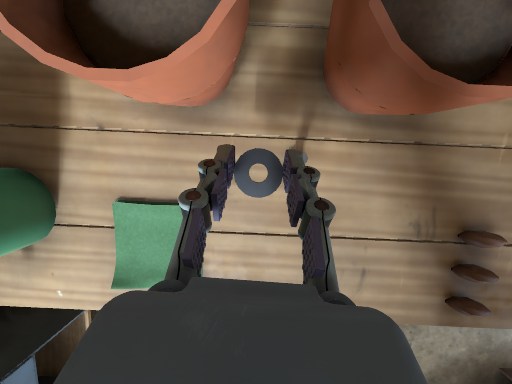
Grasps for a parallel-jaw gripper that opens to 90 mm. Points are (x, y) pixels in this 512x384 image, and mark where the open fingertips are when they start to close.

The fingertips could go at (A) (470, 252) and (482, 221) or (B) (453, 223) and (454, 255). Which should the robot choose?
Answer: A

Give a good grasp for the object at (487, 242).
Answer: [[476, 252], [477, 220]]

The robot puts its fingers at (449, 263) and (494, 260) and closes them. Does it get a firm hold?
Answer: No

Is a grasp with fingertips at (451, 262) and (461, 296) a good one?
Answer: No

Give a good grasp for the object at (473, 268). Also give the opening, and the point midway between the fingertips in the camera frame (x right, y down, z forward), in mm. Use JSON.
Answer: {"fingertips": [[468, 285], [469, 255]], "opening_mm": 41, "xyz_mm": [269, 100, 239]}

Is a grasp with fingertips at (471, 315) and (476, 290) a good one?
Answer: Yes

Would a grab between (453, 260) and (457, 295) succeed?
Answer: No

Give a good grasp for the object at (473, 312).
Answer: [[461, 317], [463, 288]]

